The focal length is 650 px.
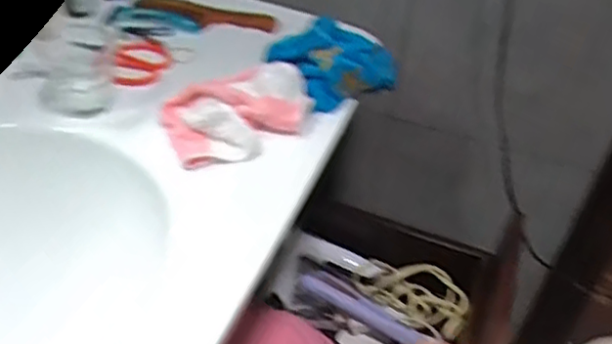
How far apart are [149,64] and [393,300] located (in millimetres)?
461

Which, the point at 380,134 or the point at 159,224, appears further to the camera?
the point at 380,134

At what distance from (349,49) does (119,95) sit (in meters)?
0.246

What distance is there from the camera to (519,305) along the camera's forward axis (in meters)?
1.030

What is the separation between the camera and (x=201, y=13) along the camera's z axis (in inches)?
33.04

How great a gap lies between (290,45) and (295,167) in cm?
16.8

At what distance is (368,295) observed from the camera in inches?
36.50

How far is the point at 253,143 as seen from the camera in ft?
2.023

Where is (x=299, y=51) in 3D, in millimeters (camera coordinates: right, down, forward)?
(-7, -125, 679)

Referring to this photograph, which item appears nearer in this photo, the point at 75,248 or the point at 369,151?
the point at 75,248

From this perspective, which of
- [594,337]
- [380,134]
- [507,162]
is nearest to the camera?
[507,162]

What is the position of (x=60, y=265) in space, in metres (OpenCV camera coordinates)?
(-0.244, 0.093, 0.649)

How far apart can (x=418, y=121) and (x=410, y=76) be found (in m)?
0.079

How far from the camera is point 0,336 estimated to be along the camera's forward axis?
0.631 meters

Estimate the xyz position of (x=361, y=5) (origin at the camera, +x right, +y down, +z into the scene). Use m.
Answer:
(0.077, -0.233, 0.913)

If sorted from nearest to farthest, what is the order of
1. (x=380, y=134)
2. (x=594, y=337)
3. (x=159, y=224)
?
(x=159, y=224), (x=380, y=134), (x=594, y=337)

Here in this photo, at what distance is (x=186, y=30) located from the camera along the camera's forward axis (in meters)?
0.779

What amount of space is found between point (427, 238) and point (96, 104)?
49.1 centimetres

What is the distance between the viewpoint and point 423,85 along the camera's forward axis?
86.6cm

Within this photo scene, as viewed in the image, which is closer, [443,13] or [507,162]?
[443,13]

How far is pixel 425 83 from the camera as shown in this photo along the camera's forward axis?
0.860 meters

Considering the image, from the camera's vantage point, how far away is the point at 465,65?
2.478 ft

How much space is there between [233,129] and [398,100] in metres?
0.364
